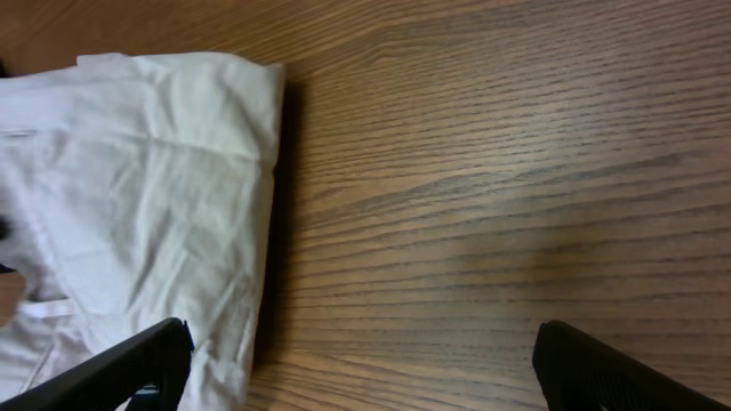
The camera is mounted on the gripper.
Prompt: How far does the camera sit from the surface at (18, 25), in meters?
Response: 0.440 meters

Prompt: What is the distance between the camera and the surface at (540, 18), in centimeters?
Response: 20.4 centimeters

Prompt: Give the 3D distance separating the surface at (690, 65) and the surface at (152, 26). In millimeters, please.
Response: 401 millimeters

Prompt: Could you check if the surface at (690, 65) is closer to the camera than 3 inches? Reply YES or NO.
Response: NO

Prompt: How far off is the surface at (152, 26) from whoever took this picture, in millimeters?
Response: 340 millimeters

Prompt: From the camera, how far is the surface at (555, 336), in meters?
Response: 0.085 meters

